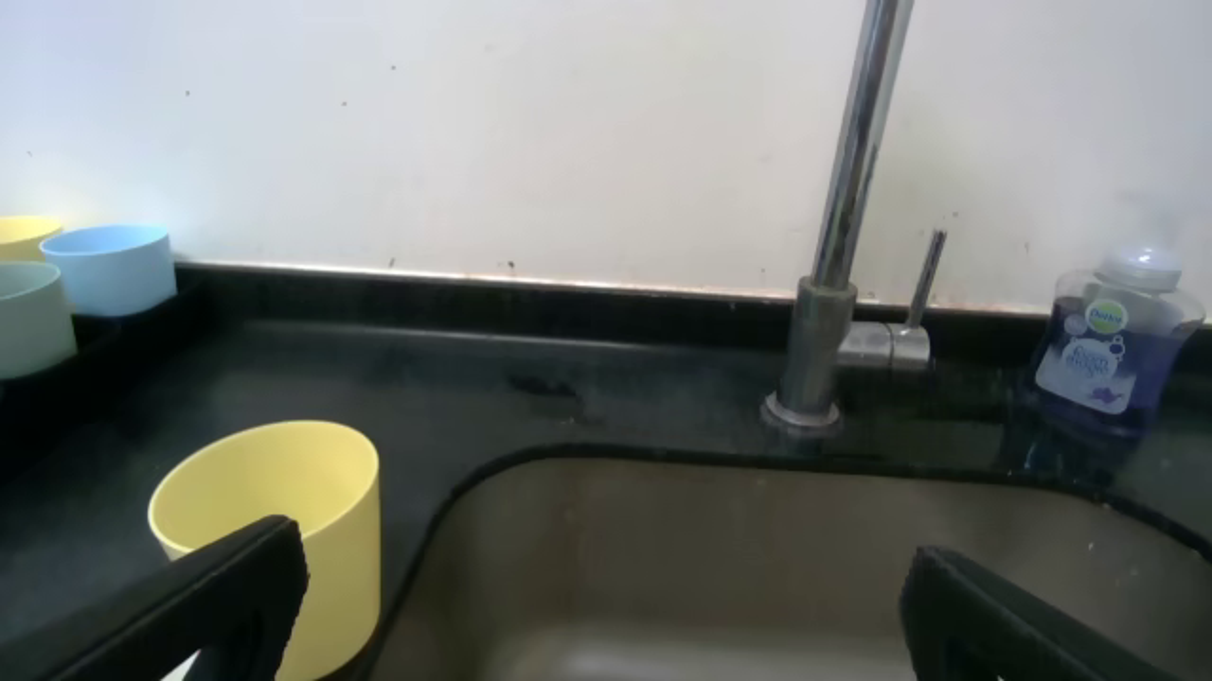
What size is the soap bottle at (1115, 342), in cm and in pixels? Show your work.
Actual span ≈ 13.2 cm
Edges: (1086, 428), (1149, 246)
Span in pixels = √((1149 - 1086)² + (428 - 246)²) = 193 px
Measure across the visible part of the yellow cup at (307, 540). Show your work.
Actual span ≈ 9.7 cm
Edges: (218, 441), (376, 618)
Span in pixels = √((376 - 218)² + (618 - 441)²) = 237 px
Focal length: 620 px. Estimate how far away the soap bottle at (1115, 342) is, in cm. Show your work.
Distance from the camera = focal length · actual span / span in pixels = 620 · 13.2 / 193 = 42.4 cm
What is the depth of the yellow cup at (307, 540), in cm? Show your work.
Distance from the camera = focal length · actual span / span in pixels = 620 · 9.7 / 237 = 25.4 cm
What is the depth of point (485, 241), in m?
0.497
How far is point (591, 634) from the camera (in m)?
0.455
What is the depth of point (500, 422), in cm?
41.2
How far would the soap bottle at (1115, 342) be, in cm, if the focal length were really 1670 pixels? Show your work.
Distance from the camera = focal length · actual span / span in pixels = 1670 · 13.2 / 193 = 114.2 cm
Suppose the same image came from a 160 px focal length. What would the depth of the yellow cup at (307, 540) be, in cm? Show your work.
Distance from the camera = focal length · actual span / span in pixels = 160 · 9.7 / 237 = 6.5 cm
